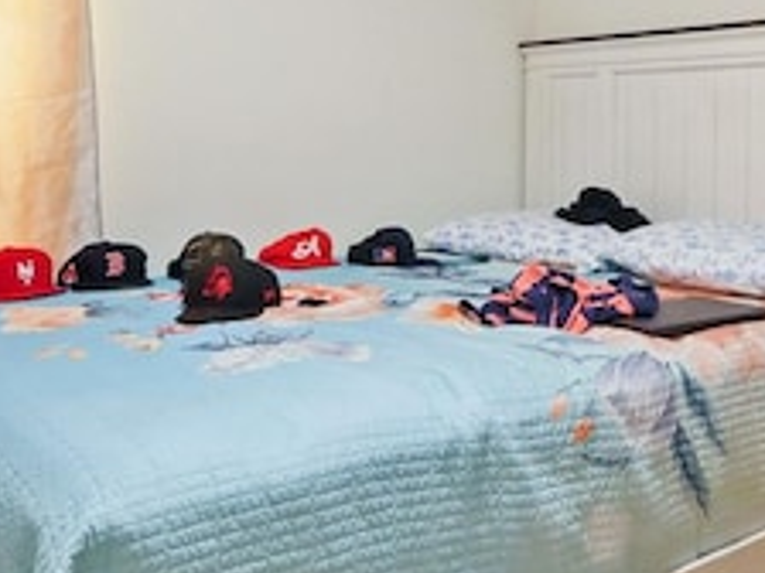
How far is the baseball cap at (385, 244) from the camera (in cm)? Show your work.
Endpoints: (345, 256), (423, 258)
Real size ≈ 23.2 cm
Size in pixels = √((423 − 345)² + (258 − 256)²) = 78 px
Focal length ≈ 950 px
Depth = focal length × real size / size in pixels = 950 × 23.2 / 78 = 282.6 cm
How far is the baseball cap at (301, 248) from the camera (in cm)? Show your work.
Endpoints: (257, 259), (334, 244)
Real size ≈ 23.6 cm
Size in pixels = √((334 − 257)² + (259 − 244)²) = 78 px
Depth = focal length × real size / size in pixels = 950 × 23.6 / 78 = 287.4 cm
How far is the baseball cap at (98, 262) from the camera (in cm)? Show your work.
Endpoints: (58, 273), (148, 271)
Real size ≈ 23.0 cm
Size in pixels = √((148 − 58)² + (273 − 271)²) = 90 px
Depth = focal length × real size / size in pixels = 950 × 23.0 / 90 = 242.8 cm
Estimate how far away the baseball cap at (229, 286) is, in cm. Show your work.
Endpoints: (181, 298), (280, 288)
Real size ≈ 21.2 cm
Size in pixels = √((280 − 181)² + (298 − 288)²) = 100 px
Depth = focal length × real size / size in pixels = 950 × 21.2 / 100 = 201.4 cm
